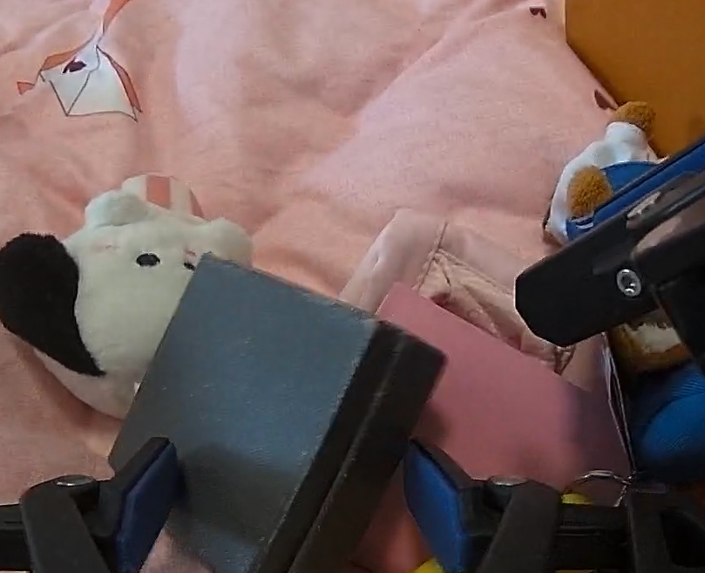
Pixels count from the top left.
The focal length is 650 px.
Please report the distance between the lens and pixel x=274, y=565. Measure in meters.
0.13
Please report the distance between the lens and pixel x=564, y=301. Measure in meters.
0.12
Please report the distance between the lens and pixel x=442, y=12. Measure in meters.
0.36
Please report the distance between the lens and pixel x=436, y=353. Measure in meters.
0.15
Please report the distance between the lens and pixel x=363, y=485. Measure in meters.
0.14
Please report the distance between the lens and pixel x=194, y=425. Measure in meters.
0.16
